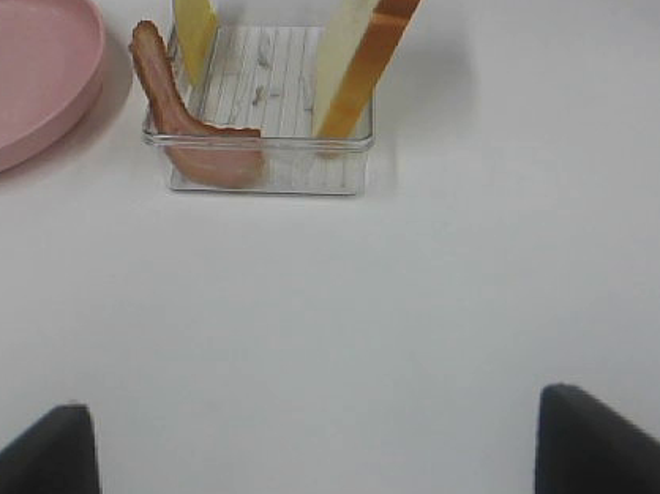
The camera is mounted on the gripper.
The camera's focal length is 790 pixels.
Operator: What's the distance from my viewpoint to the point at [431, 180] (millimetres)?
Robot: 485
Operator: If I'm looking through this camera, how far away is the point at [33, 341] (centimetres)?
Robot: 41.1
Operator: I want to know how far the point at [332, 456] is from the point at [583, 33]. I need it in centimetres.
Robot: 37.1
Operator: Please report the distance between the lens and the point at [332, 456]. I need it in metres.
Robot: 0.371
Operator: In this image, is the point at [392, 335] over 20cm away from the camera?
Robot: Yes.
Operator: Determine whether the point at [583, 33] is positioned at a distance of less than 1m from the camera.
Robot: Yes.
